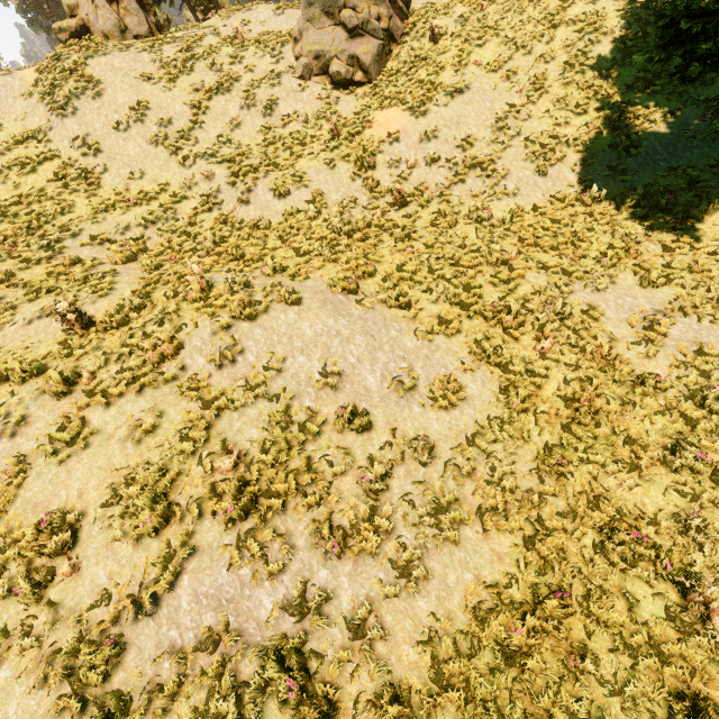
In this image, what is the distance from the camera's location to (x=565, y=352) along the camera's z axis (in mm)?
7965

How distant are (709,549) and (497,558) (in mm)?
3174

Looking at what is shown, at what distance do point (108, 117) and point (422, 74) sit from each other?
478 inches

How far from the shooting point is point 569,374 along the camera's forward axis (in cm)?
770

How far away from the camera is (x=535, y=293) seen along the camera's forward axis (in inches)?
359

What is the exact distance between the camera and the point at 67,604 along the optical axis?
16.0ft

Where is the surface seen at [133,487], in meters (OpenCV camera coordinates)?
(-3.53, 1.99, 5.61)

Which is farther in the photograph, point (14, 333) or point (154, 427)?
point (14, 333)

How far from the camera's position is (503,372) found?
7.70m

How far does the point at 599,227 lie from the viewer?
10609mm

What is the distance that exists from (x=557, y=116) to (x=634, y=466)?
12.4 metres

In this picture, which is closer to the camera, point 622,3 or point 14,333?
point 14,333

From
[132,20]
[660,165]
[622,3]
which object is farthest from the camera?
[132,20]

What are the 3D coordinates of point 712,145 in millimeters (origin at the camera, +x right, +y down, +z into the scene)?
(10726, -6497, 10914)

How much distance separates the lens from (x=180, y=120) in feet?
45.2

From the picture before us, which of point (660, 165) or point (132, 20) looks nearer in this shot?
point (660, 165)

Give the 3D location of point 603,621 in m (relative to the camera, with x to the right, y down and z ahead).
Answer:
(3.43, 3.68, 5.04)

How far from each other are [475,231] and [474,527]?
8441 millimetres

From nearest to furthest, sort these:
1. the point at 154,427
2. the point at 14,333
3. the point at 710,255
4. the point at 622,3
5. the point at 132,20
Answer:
the point at 154,427 < the point at 14,333 < the point at 710,255 < the point at 622,3 < the point at 132,20

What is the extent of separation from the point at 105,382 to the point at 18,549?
9.26ft

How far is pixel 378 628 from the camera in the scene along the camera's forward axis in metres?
4.91

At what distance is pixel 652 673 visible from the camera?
4.71m

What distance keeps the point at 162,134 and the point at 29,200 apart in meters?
4.97
